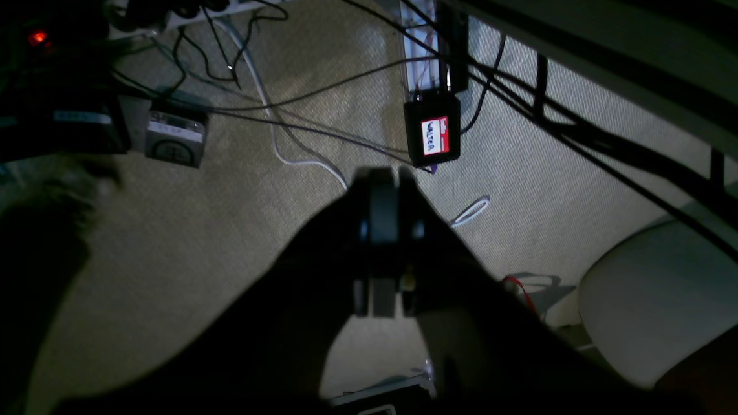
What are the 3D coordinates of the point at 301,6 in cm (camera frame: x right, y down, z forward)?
(-10.3, -30.8, 53.9)

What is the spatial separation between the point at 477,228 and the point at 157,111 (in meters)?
0.719

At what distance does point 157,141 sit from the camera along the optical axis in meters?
0.596

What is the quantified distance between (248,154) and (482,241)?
1.997ft

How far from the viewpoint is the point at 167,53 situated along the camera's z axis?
1.802 ft

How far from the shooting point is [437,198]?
2.674 feet

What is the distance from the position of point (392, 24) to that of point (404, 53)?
0.049 metres

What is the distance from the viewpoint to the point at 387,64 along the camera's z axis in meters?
0.604

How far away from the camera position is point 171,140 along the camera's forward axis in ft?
1.960

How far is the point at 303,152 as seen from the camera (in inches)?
26.70

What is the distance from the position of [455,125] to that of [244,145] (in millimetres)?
384

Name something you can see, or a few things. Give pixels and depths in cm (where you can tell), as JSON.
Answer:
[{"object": "red label", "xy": [433, 132], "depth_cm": 64.3}, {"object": "pale seat", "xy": [660, 308]}]

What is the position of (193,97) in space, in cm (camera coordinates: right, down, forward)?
(-29.2, -18.4, 59.6)

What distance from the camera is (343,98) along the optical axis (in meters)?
0.633

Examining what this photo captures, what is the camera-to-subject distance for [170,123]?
58.7 cm
